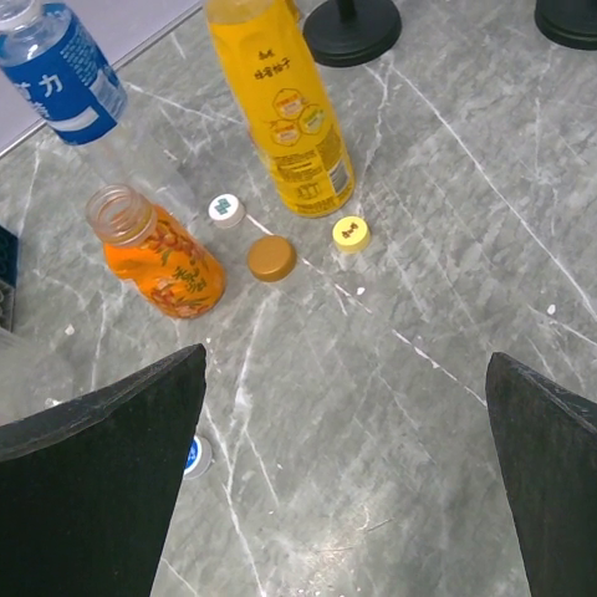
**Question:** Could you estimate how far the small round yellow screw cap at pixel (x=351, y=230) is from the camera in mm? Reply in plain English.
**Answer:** 399 mm from the camera.

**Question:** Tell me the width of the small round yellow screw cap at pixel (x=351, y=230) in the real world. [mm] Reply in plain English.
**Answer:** My estimate is 31 mm.

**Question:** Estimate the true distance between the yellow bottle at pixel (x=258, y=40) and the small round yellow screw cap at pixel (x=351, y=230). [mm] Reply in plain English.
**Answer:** Around 157 mm.

